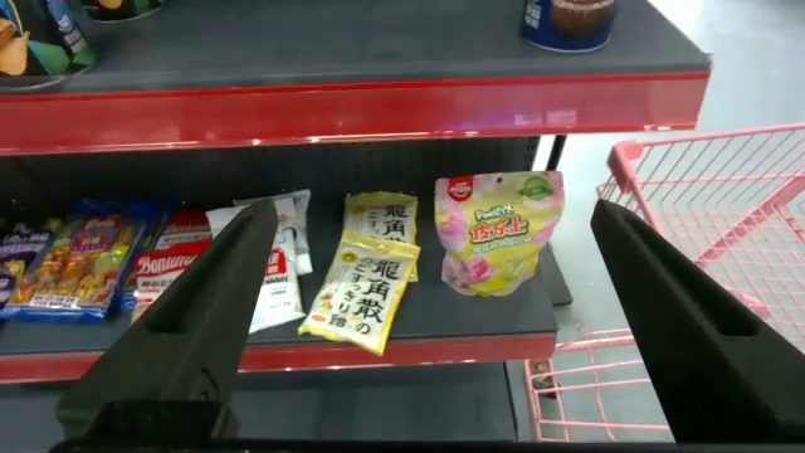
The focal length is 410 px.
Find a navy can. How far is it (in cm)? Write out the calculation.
Location: (566, 24)
Edge pixels: (523, 26), (611, 26)
Size in pixels = 611 - 523 = 88 px
Actual size ≈ 6.0 cm
Distance from the camera = focal length * actual size / size in pixels = 410 * 6.0 / 88 = 28.0 cm
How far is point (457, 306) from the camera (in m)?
0.636
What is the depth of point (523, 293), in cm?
65.2
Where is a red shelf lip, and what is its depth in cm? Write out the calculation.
Location: (233, 117)
Edge pixels: (353, 83), (355, 141)
Size in pixels = sqrt((355 - 353)^2 + (141 - 83)^2) = 58 px
Actual size ≈ 3.8 cm
Distance from the camera = focal length * actual size / size in pixels = 410 * 3.8 / 58 = 26.9 cm
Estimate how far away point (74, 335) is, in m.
0.604
